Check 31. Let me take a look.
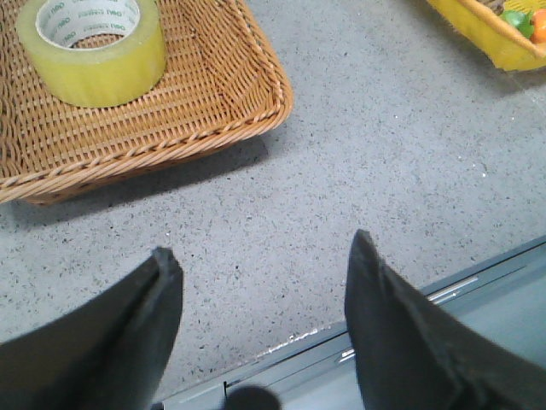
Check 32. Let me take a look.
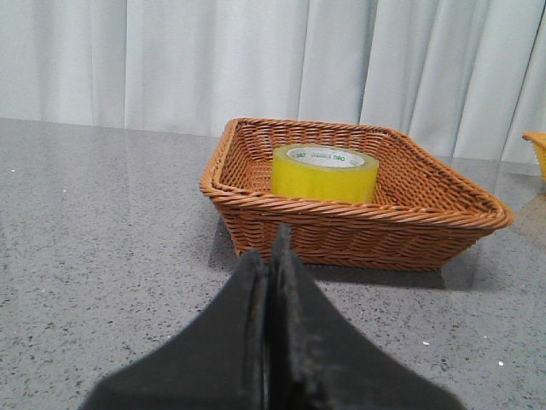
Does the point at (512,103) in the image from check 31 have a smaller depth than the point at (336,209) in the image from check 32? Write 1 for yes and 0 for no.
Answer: 0
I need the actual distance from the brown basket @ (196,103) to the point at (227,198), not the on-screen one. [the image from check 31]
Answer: 9.5 centimeters
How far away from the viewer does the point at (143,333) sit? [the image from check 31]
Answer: 8.8 centimeters
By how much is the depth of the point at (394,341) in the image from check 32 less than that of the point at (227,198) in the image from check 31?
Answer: 7.6 centimeters
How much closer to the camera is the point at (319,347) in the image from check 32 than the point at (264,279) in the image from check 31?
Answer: 23.9 centimeters
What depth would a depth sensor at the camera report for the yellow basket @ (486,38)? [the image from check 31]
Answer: 39.3 centimeters
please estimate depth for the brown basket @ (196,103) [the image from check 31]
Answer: 37.4 centimeters
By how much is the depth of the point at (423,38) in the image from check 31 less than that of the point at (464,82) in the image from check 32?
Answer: 31.7 centimeters
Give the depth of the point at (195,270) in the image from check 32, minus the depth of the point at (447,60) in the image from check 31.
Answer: -12.3 centimeters
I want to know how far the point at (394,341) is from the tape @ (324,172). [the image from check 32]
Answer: 17.0 centimeters
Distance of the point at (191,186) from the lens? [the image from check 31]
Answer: 34.5 centimeters
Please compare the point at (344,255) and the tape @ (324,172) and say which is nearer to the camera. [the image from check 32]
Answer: the point at (344,255)
